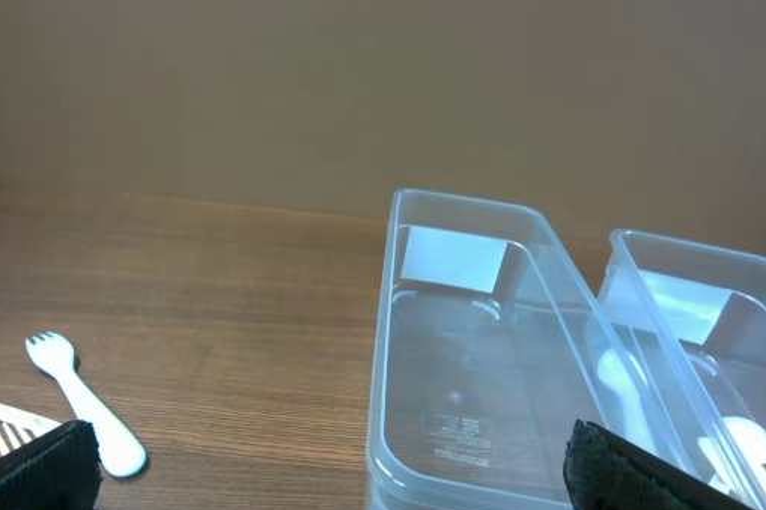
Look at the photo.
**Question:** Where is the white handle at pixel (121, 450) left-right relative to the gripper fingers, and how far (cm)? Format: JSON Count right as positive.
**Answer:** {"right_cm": -12.4}

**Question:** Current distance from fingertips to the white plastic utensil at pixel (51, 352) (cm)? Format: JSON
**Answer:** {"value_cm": 32.3}

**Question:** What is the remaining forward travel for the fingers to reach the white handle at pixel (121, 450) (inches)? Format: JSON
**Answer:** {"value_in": 5.4}

